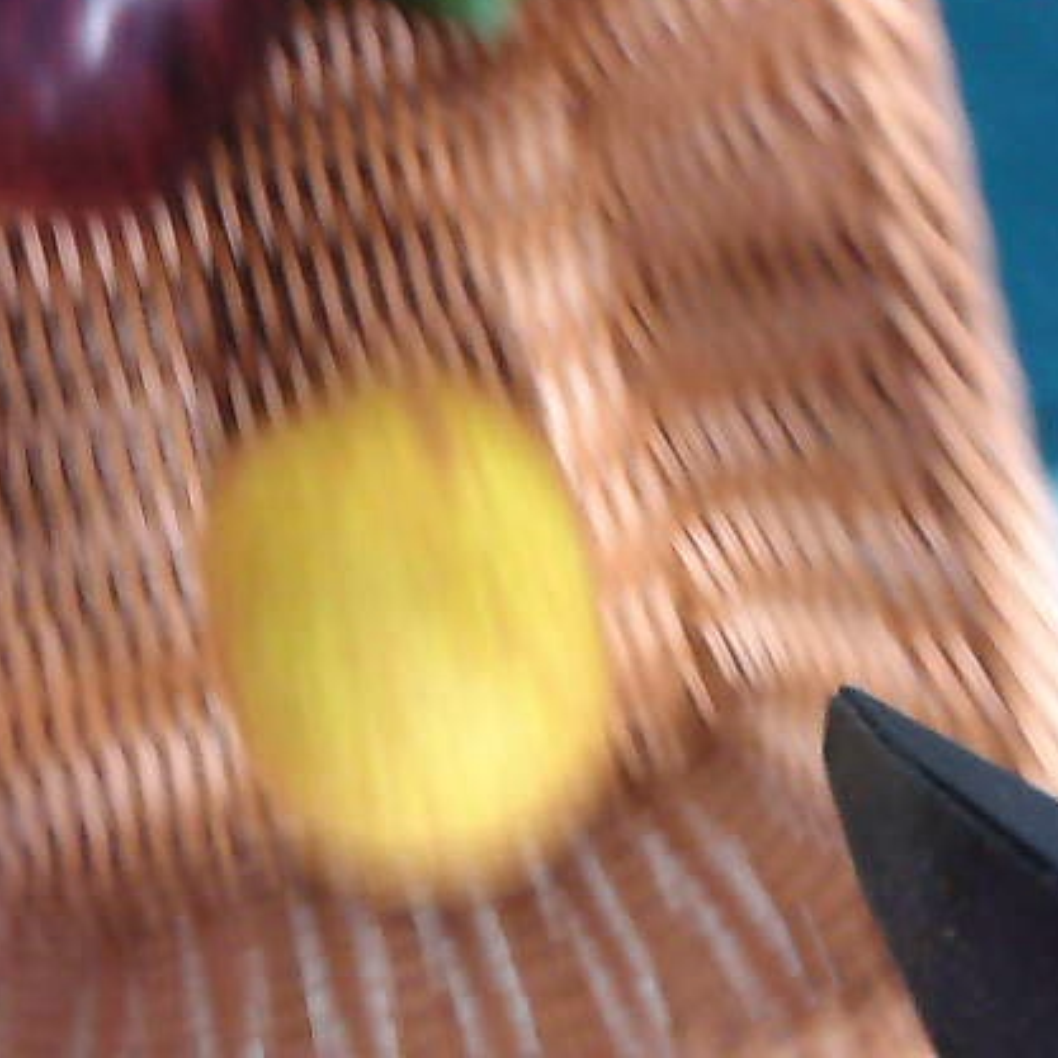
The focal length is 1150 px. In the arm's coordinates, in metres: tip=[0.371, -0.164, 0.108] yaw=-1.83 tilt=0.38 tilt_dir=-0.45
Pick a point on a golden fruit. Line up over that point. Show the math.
Golden fruit: pixel (409, 630)
Going straight down, the gripper lands at: (396, 677)
Error right in the image ≈ 0.001 m
Error up in the image ≈ 0.007 m
Image right, in the arm's axes = (cos(yaw), sin(yaw)) = (cos(-1.83), sin(-1.83)) = (-0.256, -0.967)
Image up, in the arm's axes = (-sin(yaw), cos(yaw)) = (0.967, -0.256)
Move = error right × image right + error up × image up = 0.001 × (-0.256, -0.967) + 0.007 × (0.967, -0.256) = (0.007, -0.003) m
Target = tip + move = (0.371, -0.164) + (0.007, -0.003) = (0.378, -0.167) m
Distance to move = √(0.007² + (-0.003)²) = 0.008 m
Lined up already (within 0.02 m)? 0.008 < 0.02, so yes
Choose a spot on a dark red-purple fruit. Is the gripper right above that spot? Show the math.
Dark red-purple fruit: pixel (44, 6)
Going straight down, the gripper lands at: (396, 677)
Error right in the image ≈ -0.043 m
Error up in the image ≈ 0.084 m
Image right, in the arm's axes = (cos(yaw), sin(yaw)) = (cos(-1.83), sin(-1.83)) = (-0.256, -0.967)
Image up, in the arm's axes = (-sin(yaw), cos(yaw)) = (0.967, -0.256)
Move = error right × image right + error up × image up = -0.043 × (-0.256, -0.967) + 0.084 × (0.967, -0.256) = (0.092, 0.020) m
Target = tip + move = (0.371, -0.164) + (0.092, 0.020) = (0.463, -0.144) m
Distance to move = √(0.092² + 0.020²) = 0.094 m
Lined up (within 0.02 m)? 0.094 ≥ 0.02, so no
